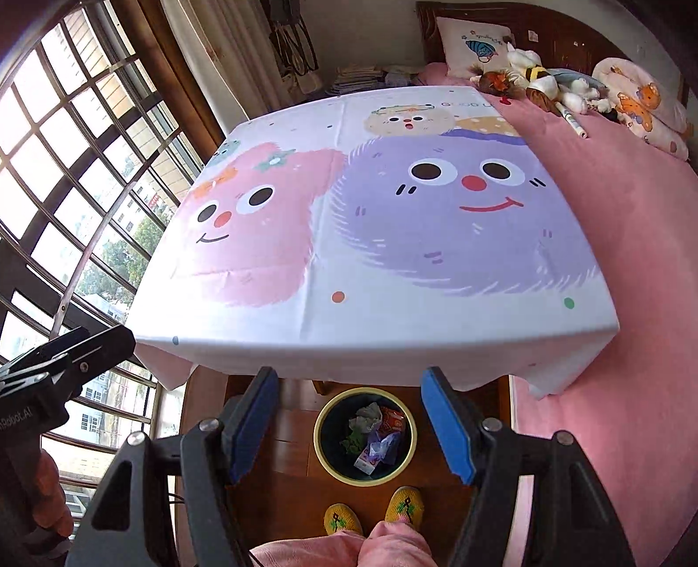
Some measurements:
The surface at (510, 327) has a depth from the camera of 20.0 cm.
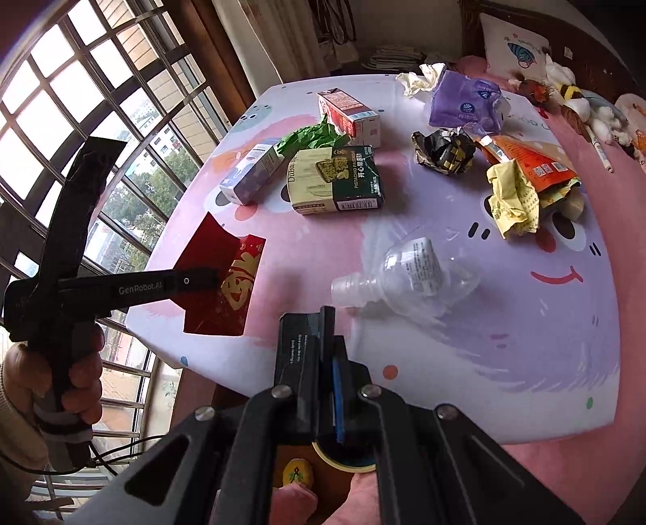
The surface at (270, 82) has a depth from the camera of 63.3 cm.
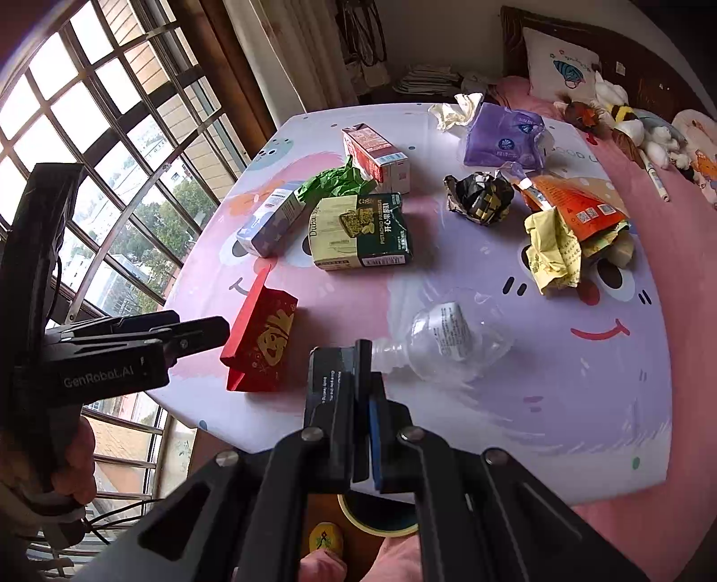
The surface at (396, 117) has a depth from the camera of 42.8 cm.
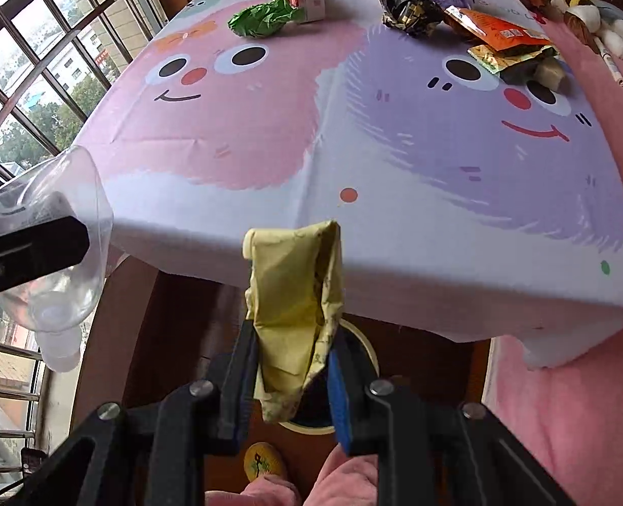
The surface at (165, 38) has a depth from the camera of 37.4 cm.
